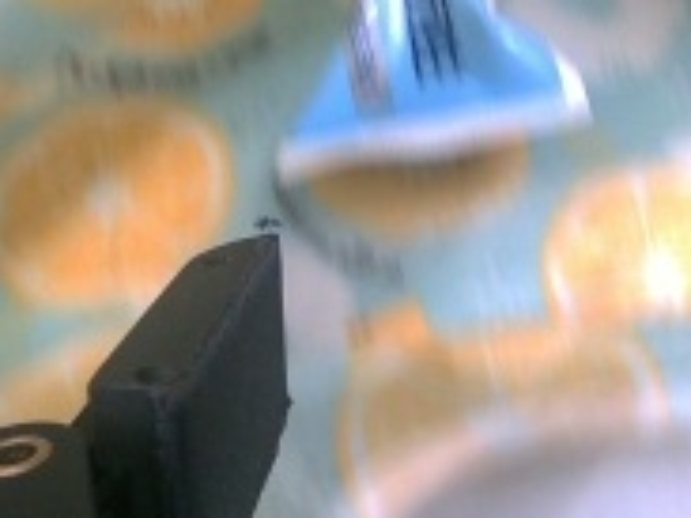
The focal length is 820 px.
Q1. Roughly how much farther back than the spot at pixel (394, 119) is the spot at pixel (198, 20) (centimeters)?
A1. 3.3cm

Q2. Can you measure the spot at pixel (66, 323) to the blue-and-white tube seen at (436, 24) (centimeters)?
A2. 9.3cm

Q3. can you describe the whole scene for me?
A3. a black gripper part reaches in from the lower left over a pale blue-green surface printed with orange slices. a blue item with a white edge and dark markings is at the top, and part of something pale and rounded shows at the bottom right. the picture is fairly blurry, with a bright glare spot on the right.

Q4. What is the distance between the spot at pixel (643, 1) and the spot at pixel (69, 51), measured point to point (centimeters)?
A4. 13.2cm

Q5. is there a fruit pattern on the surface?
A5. yes

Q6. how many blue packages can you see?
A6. just one

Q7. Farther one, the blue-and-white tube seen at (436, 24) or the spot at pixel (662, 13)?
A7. the spot at pixel (662, 13)

